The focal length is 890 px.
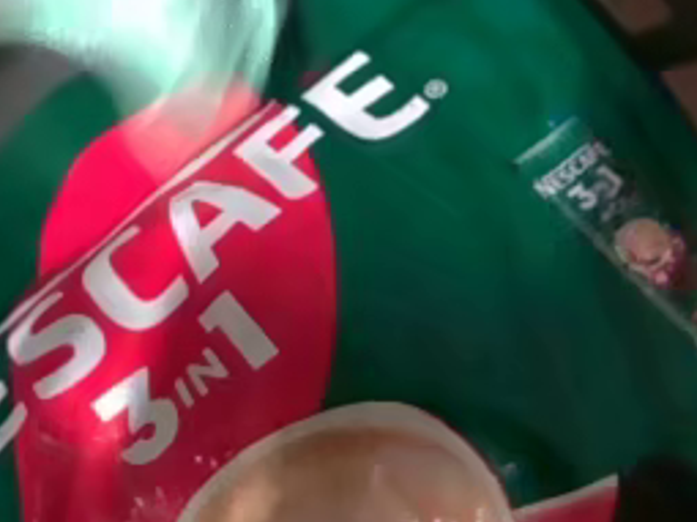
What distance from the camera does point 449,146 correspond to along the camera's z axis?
0.159 metres

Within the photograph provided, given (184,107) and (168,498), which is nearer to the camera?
(168,498)

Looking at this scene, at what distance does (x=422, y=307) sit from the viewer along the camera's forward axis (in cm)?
14.9

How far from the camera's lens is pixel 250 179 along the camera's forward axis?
0.156m

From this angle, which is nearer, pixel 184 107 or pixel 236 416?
pixel 236 416

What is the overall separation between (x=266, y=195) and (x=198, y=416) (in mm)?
40

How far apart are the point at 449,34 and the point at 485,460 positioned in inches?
3.01

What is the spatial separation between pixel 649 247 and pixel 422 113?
0.044 metres

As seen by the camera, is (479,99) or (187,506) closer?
(187,506)

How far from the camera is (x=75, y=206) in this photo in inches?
6.77

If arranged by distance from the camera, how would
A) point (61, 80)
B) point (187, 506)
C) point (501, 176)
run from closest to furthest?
point (187, 506)
point (501, 176)
point (61, 80)

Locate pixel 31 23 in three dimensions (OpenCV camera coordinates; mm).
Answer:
(-66, -50, 176)

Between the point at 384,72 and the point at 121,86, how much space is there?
5.4 centimetres

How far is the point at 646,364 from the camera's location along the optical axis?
15.5cm

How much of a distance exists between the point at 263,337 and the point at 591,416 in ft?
0.174

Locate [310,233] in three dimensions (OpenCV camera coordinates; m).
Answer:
(-0.007, -0.005, 0.152)

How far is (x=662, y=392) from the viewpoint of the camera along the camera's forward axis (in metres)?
0.154

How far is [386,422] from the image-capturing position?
142mm

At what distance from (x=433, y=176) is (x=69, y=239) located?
71 mm

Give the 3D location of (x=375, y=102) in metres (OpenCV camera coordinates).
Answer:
(0.005, -0.029, 0.161)

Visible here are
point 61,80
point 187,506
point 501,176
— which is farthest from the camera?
point 61,80

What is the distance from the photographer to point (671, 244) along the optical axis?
0.529 feet

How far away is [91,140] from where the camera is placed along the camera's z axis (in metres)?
0.180
